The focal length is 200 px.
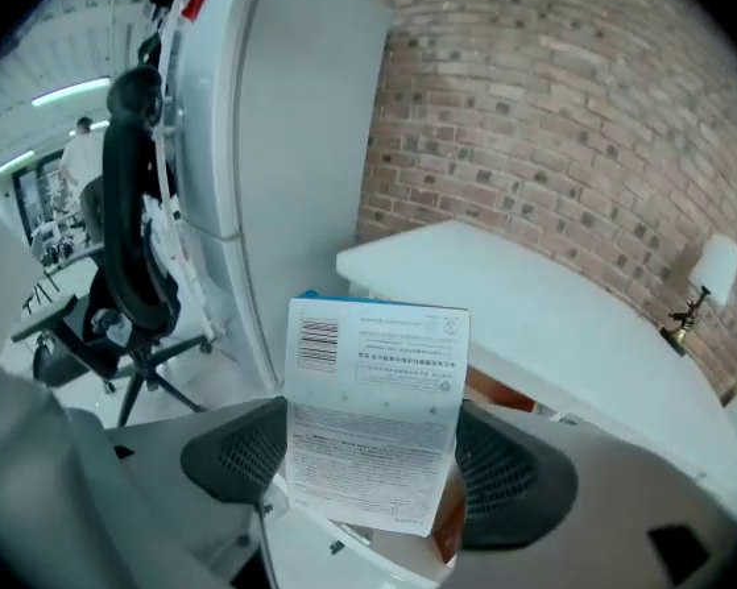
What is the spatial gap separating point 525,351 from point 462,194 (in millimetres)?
622

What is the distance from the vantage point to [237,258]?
441 mm

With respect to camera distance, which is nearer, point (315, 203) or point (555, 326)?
point (555, 326)

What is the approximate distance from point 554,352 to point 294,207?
0.63 m

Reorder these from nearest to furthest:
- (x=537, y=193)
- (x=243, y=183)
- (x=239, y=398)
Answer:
(x=243, y=183) → (x=537, y=193) → (x=239, y=398)

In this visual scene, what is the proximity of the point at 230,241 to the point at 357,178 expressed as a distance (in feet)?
1.68

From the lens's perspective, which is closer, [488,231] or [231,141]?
[231,141]

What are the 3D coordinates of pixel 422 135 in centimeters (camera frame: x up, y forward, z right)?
(56.8, 58.8, 19.0)

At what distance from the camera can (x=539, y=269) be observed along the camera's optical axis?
402mm

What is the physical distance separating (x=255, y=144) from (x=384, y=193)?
1.764ft

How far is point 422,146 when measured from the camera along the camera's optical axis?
609mm

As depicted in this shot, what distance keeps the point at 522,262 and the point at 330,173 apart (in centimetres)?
60.2

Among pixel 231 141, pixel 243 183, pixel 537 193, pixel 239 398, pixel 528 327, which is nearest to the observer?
pixel 528 327

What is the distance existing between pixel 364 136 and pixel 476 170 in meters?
0.41

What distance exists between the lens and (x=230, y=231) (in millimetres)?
397

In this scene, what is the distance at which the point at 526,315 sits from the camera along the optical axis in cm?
22.6

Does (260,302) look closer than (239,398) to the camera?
Yes

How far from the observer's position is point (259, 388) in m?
0.70

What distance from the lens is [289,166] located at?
1.454ft

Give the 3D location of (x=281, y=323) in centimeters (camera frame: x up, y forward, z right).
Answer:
(-10.0, 65.5, -30.1)

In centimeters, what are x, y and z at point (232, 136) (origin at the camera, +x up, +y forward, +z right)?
(31.9, 29.5, -27.4)

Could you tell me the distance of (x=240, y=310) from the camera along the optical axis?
49.5 centimetres

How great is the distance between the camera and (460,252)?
1.232 feet
